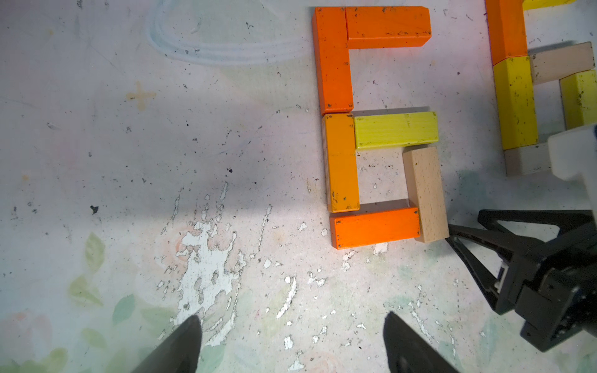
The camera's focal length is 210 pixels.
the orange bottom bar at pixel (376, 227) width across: 4 cm
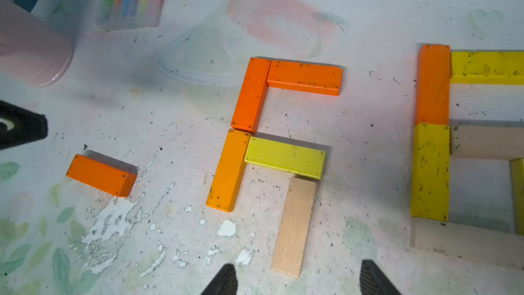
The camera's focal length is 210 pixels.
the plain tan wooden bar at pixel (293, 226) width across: 3 cm
